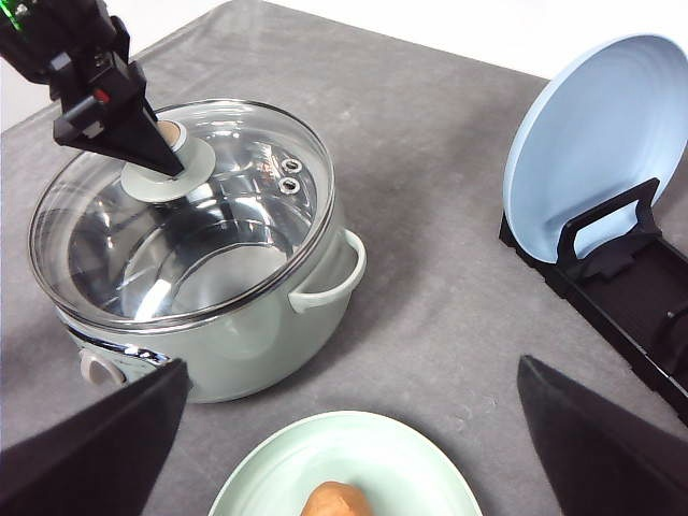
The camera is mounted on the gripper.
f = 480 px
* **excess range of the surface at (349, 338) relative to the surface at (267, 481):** 3.3 inches
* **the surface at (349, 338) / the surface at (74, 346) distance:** 10.8 inches
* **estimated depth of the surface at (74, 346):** 19.1 inches
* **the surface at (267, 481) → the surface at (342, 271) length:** 6.7 inches
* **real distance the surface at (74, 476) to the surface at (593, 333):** 17.4 inches
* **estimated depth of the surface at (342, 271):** 15.1 inches
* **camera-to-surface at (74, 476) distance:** 3.1 inches
